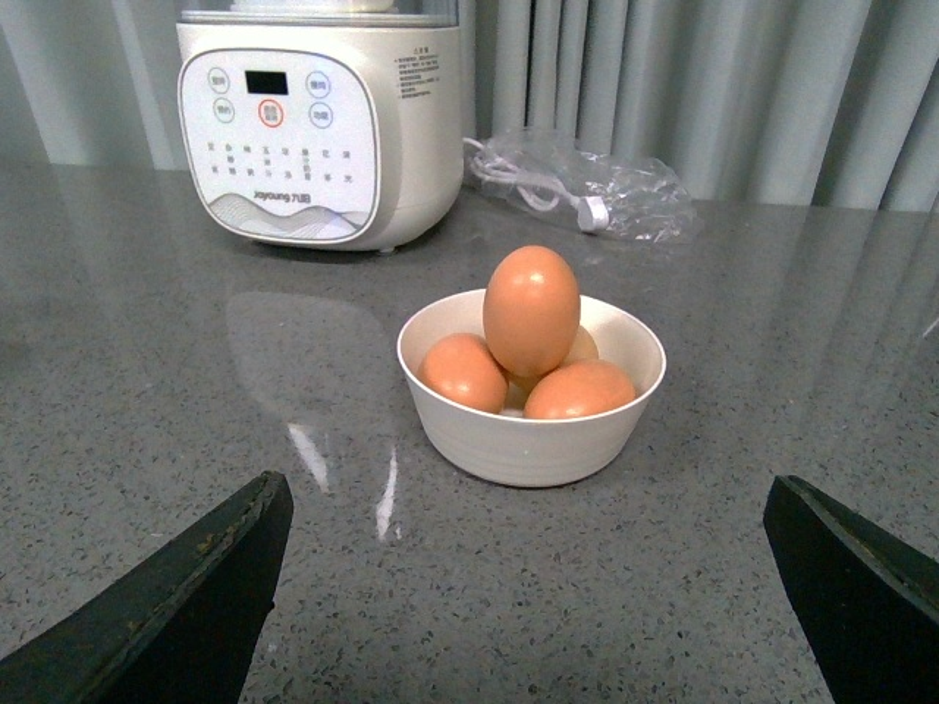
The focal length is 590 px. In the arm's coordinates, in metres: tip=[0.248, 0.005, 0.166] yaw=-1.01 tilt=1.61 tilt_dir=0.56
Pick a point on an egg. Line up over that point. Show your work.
Egg: at (531, 308)
Where the gripper would land: below the image
Offset right in the image: about 0.017 m
Offset up in the image: about 0.147 m
Image right, in the arm's axes = (cos(yaw), sin(yaw)) = (cos(-1.01), sin(-1.01)) = (0.532, -0.847)
Image up, in the arm's axes = (-sin(yaw), cos(yaw)) = (0.847, 0.532)
Move = offset right * image right + offset up * image up = 0.017 * (0.532, -0.847) + 0.147 * (0.847, 0.532) = (0.134, 0.064) m
New position = tip + move = (0.248, 0.005) + (0.134, 0.064) = (0.382, 0.069) m
Length of the move = sqrt(0.134^2 + 0.064^2) = 0.148 m
Lined up to begin with (within 0.02 m)? 0.148 >= 0.02, so no
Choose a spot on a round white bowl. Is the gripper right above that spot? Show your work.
Round white bowl: at (484, 440)
Where the gripper would land: below the image
Offset right in the image: about -0.003 m
Offset up in the image: about 0.113 m
Image right, in the arm's axes = (cos(yaw), sin(yaw)) = (cos(-1.01), sin(-1.01)) = (0.532, -0.847)
Image up, in the arm's axes = (-sin(yaw), cos(yaw)) = (0.847, 0.532)
Move = offset right * image right + offset up * image up = -0.003 * (0.532, -0.847) + 0.113 * (0.847, 0.532) = (0.094, 0.063) m
New position = tip + move = (0.248, 0.005) + (0.094, 0.063) = (0.342, 0.068) m
Length of the move = sqrt(0.094^2 + 0.063^2) = 0.113 m
Lined up (within 0.02 m)? 0.113 >= 0.02, so no
